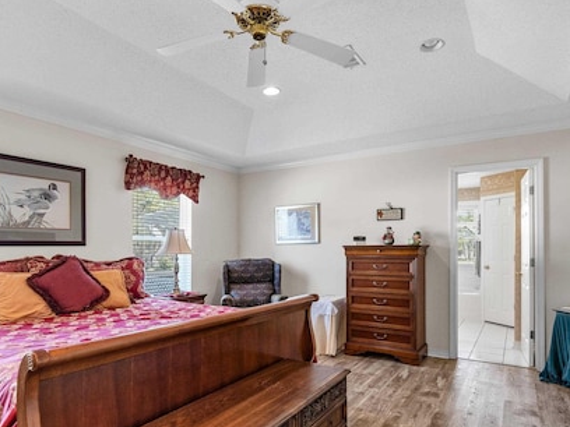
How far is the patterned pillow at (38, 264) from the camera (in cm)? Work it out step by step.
Edges: (27, 267), (55, 260)
Physical span ≈ 23.4 cm
Apparent span = √((55 - 27)² + (267 - 260)²) = 29 px
Focal length ≈ 390 px
Depth = focal length × physical span / apparent span = 390 × 23.4 / 29 = 314.7 cm
